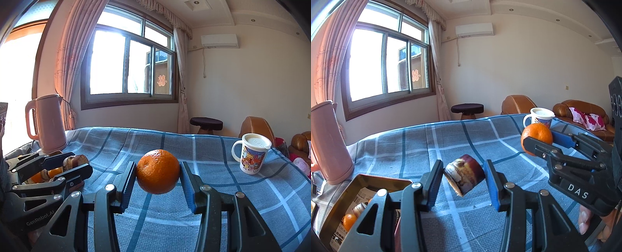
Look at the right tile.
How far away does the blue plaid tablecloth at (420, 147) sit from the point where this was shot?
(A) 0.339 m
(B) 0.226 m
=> (A)
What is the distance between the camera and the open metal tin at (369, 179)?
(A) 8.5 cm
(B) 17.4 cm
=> (B)
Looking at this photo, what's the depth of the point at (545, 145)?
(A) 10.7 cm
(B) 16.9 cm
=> (A)
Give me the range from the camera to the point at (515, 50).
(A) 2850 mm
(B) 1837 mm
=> (B)
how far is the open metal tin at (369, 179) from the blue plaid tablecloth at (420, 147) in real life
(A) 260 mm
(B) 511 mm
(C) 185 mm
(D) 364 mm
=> (C)
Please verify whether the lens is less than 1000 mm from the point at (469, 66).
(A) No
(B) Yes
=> (A)
